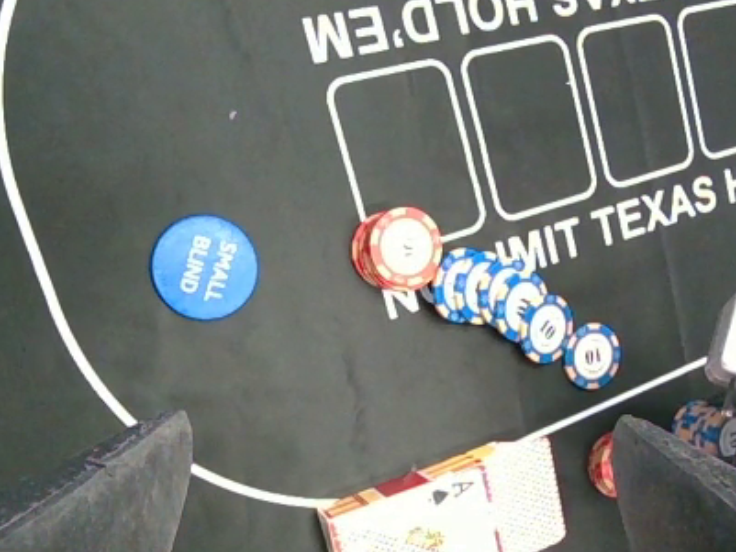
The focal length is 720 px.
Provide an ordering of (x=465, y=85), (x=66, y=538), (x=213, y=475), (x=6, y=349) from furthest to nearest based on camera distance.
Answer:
(x=465, y=85), (x=213, y=475), (x=6, y=349), (x=66, y=538)

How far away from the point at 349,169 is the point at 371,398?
0.120 meters

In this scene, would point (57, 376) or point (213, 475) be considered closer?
point (57, 376)

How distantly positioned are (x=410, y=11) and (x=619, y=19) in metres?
0.136

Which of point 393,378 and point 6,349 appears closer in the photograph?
point 6,349

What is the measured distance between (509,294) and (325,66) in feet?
0.500

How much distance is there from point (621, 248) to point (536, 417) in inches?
4.58

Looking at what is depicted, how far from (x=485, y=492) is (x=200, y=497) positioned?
0.488ft

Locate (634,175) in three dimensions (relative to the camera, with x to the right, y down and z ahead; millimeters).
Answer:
(163, -61, 438)

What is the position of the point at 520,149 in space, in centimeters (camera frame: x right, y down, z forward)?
(8.7, -7.1, 41.0)

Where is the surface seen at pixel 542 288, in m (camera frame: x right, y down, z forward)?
(0.100, 0.008, 0.406)

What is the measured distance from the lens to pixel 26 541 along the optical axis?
88 mm

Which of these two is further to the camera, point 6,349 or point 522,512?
point 522,512

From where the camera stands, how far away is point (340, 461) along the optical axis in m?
0.372

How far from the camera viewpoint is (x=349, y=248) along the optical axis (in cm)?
37.5

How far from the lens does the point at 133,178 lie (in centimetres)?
34.0

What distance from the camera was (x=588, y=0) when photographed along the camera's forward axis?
427 mm

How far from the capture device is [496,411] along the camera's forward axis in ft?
1.326

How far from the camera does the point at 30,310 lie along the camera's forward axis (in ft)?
1.064

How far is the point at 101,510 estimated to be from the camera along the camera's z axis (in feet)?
0.358

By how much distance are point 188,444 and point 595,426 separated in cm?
33.3

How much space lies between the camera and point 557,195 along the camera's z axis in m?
0.419

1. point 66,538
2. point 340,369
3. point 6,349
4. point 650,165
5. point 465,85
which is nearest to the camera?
point 66,538
